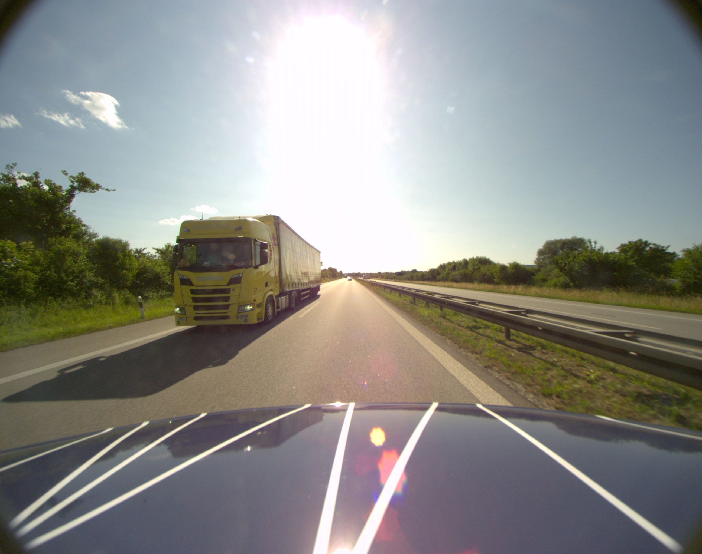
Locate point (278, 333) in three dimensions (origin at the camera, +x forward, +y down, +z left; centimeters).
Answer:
(755, 163, 227)

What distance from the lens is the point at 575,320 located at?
30.2 feet

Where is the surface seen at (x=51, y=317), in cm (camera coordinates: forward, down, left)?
(946, 146, 1154)

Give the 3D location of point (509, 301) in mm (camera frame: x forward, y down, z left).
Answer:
(16566, 1447, -10566)

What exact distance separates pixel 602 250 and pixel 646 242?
52235 mm

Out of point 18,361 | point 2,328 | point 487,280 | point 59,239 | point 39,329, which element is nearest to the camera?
point 18,361

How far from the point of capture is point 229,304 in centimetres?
712

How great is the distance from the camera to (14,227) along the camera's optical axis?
11921 millimetres

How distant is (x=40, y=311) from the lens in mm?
9559

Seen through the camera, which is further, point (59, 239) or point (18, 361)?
point (59, 239)

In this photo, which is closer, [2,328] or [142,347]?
[142,347]

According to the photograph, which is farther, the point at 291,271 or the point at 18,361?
the point at 291,271

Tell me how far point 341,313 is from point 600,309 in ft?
44.6

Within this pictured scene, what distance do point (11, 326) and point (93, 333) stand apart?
3.12 metres

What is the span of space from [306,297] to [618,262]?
29434 mm

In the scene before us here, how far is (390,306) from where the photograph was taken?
13.3 m

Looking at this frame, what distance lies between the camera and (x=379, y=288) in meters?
30.4

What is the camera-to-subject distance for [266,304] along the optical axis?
26.7 ft

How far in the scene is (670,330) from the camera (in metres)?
7.55

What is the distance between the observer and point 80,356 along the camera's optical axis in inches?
226

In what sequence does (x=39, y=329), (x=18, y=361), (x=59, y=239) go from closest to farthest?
(x=18, y=361) < (x=39, y=329) < (x=59, y=239)

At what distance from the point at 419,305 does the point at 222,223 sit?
9611 millimetres

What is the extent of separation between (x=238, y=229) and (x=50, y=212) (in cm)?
1475
